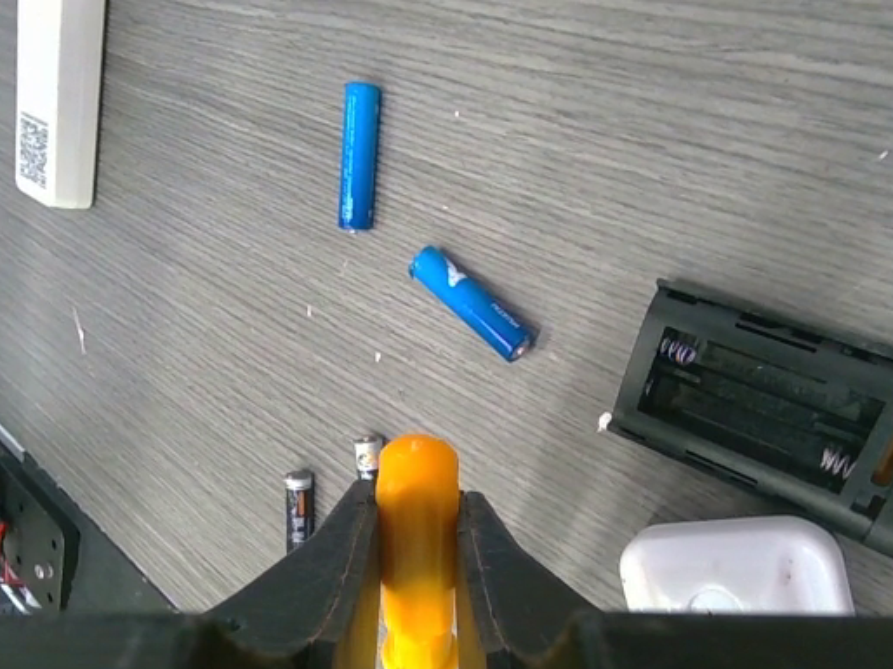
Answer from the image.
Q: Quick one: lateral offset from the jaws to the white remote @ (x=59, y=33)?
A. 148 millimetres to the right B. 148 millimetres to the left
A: B. 148 millimetres to the left
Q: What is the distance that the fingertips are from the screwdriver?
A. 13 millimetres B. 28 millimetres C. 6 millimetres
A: B. 28 millimetres
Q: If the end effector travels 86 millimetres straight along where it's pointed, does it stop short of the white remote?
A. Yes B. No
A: A. Yes
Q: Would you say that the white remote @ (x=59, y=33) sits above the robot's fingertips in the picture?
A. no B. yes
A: B. yes
